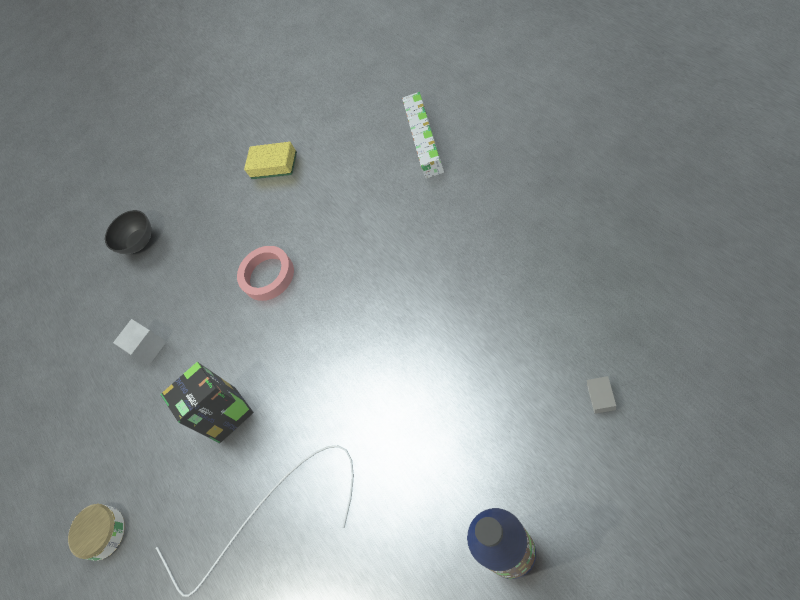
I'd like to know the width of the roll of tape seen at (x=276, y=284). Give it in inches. 4
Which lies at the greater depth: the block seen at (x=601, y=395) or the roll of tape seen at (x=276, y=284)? roll of tape
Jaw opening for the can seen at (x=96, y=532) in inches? 3
